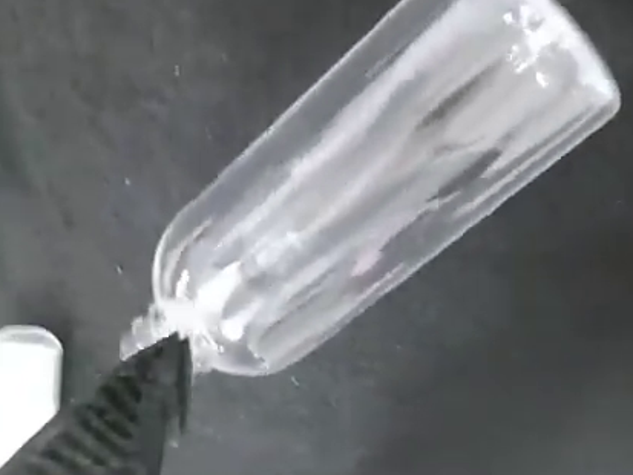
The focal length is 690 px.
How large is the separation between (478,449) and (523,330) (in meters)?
0.04

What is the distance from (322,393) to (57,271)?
0.07 m

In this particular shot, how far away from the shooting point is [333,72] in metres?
0.15

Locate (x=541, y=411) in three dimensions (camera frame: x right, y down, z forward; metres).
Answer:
(0.057, 0.045, 0.182)

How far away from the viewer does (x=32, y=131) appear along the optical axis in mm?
156

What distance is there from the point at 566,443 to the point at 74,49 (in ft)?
0.51

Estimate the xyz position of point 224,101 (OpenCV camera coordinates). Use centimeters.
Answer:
(-2.0, -3.0, 15.3)

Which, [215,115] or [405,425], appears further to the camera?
[405,425]

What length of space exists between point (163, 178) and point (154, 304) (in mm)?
34

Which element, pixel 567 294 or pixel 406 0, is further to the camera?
pixel 567 294

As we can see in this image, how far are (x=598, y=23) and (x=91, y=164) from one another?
0.11 m

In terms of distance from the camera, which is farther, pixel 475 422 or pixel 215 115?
pixel 475 422

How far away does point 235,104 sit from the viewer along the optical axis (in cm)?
15.4

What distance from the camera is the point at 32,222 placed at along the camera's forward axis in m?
0.17

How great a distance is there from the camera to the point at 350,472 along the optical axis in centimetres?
19.2

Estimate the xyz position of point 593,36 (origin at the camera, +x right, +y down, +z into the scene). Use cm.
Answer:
(5.5, -4.0, 14.8)

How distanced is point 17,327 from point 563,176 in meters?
0.14

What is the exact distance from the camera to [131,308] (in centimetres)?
17.4

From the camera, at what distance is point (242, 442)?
0.620ft

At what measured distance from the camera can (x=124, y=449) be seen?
98mm

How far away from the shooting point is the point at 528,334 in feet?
0.57
